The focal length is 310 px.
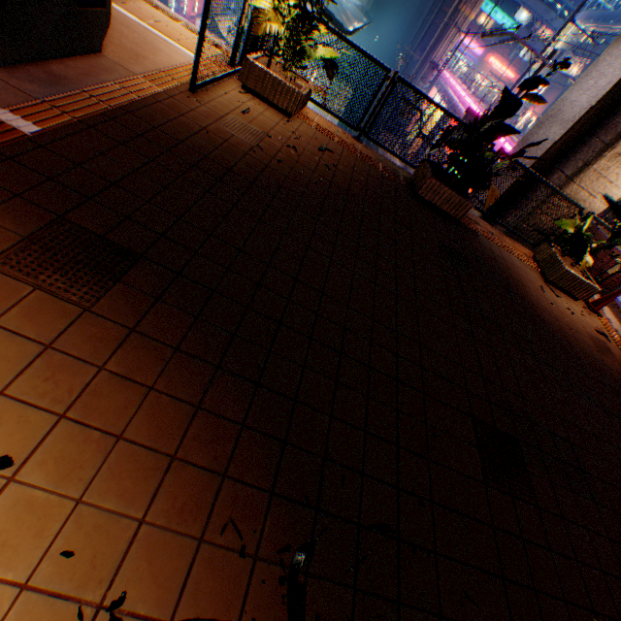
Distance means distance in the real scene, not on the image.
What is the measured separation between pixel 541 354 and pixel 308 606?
443 centimetres

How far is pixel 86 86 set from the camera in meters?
3.26

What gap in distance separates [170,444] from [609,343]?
26.0 ft

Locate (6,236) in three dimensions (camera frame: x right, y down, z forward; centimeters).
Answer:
(-190, -46, 194)

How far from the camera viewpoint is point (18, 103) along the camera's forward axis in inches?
105

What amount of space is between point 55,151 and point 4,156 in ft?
1.13

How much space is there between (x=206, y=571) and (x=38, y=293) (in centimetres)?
176

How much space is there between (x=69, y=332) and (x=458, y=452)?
2919 millimetres

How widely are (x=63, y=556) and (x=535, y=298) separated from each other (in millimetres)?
6829

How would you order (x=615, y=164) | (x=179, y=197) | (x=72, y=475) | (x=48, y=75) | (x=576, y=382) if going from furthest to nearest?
1. (x=615, y=164)
2. (x=576, y=382)
3. (x=48, y=75)
4. (x=179, y=197)
5. (x=72, y=475)

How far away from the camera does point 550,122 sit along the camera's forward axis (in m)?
7.65

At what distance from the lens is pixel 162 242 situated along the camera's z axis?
2.47 meters

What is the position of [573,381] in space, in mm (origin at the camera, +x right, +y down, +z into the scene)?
(3679, 996, 4336)

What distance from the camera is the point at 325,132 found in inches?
228

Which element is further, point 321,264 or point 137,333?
point 321,264

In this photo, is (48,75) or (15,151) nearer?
(15,151)

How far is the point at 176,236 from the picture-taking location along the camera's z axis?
2578 mm

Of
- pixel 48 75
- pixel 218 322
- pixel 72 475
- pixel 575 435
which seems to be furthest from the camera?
pixel 575 435

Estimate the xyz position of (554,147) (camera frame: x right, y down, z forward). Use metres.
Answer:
(5.71, -3.80, 7.27)

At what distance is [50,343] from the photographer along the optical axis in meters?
1.69

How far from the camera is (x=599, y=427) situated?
3.89m

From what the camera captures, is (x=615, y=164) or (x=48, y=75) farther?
(x=615, y=164)

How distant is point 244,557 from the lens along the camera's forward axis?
152 cm
